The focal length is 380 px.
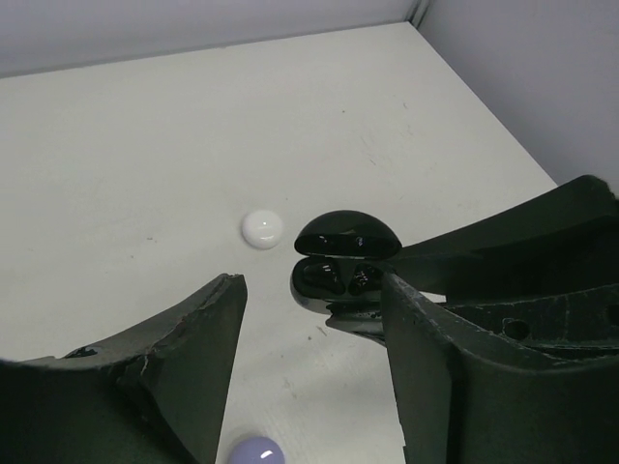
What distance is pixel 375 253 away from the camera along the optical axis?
170mm

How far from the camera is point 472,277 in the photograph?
189 millimetres

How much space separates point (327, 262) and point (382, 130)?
47.7 cm

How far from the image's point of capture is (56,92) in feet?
1.611

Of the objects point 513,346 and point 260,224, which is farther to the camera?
point 260,224

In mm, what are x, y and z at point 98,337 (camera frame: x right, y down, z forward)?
(-204, 99, 363)

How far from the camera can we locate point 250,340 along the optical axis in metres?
0.394

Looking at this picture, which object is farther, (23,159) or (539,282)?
(23,159)

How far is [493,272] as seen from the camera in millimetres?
183

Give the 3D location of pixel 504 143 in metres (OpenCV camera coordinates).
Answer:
(0.336, -0.159, 0.650)

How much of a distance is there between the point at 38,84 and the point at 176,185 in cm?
23.7

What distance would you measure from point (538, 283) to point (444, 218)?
37.7 centimetres

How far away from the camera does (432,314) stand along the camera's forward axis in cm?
9.9

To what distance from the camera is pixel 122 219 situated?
0.427 metres

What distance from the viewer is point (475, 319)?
158 millimetres

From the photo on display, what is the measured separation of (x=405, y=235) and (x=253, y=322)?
0.232 m
